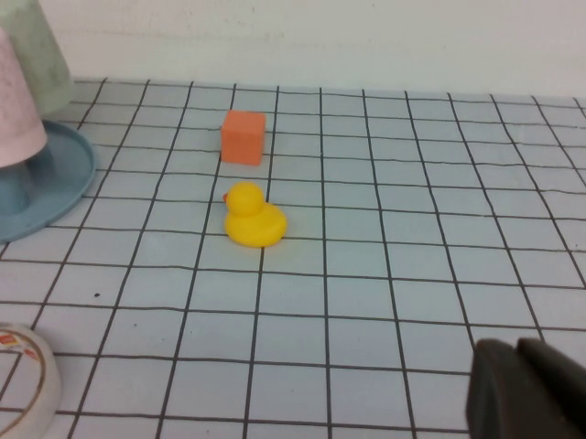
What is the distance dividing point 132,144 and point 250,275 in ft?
0.609

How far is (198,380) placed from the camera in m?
0.319

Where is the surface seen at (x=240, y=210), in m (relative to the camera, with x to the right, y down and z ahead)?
(-0.032, -0.011, 0.395)

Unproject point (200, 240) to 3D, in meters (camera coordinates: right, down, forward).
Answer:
(-0.062, 0.010, 0.404)

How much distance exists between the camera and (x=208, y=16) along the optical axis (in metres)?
0.534

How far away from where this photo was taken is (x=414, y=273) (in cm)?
39.0

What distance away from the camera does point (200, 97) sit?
1.811ft

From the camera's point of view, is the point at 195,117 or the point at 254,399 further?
the point at 195,117

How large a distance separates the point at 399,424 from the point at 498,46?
41.4 cm

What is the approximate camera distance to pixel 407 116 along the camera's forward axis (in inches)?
21.53

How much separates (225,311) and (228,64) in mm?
304

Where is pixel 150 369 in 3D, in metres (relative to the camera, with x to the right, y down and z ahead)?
(-0.078, 0.083, 0.322)

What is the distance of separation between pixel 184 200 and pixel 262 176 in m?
0.070

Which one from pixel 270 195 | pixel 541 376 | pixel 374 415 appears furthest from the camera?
pixel 270 195

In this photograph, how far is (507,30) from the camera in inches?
21.60

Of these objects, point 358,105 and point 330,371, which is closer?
point 330,371

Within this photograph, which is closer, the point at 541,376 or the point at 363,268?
the point at 541,376

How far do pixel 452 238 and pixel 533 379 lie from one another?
338 millimetres

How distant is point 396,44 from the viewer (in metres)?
0.556

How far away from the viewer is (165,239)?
0.402m

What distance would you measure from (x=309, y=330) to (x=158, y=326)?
94mm

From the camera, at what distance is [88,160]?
461 millimetres

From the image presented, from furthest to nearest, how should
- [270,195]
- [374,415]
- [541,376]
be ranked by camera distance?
[270,195], [374,415], [541,376]
